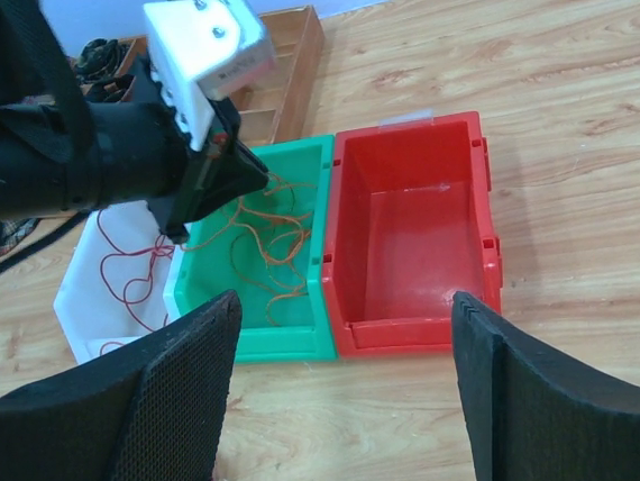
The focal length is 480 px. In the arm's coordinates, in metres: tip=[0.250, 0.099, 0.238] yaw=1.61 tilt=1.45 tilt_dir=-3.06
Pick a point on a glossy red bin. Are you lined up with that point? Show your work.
Glossy red bin: at (411, 242)
Going straight down, the gripper lands at: (452, 443)
Gap right in the picture ≈ -0.020 m
Gap up in the picture ≈ 0.167 m
Picture right, in the arm's axes = (cos(yaw), sin(yaw)) = (cos(1.61), sin(1.61)) = (-0.039, 0.999)
Picture up, in the arm's axes = (-sin(yaw), cos(yaw)) = (-0.999, -0.039)
Move = gap right · picture right + gap up · picture up = -0.020 · (-0.039, 0.999) + 0.167 · (-0.999, -0.039) = (-0.166, -0.026) m
New position = tip + move = (0.250, 0.099) + (-0.166, -0.026) = (0.084, 0.073) m
Length of the move = √((-0.166)² + (-0.026)²) = 0.168 m
Lined up (within 0.02 m)? 0.168 ≥ 0.02, so no
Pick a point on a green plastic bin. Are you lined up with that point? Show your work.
Green plastic bin: at (292, 341)
Going straight down, the gripper lands at: (452, 443)
Gap right in the picture ≈ -0.109 m
Gap up in the picture ≈ 0.071 m
Picture right, in the arm's axes = (cos(yaw), sin(yaw)) = (cos(1.61), sin(1.61)) = (-0.039, 0.999)
Picture up, in the arm's axes = (-sin(yaw), cos(yaw)) = (-0.999, -0.039)
Move = gap right · picture right + gap up · picture up = -0.109 · (-0.039, 0.999) + 0.071 · (-0.999, -0.039) = (-0.067, -0.112) m
New position = tip + move = (0.250, 0.099) + (-0.067, -0.112) = (0.183, -0.013) m
Length of the move = √((-0.067)² + (-0.112)²) = 0.131 m
Lined up (within 0.02 m)? 0.131 ≥ 0.02, so no
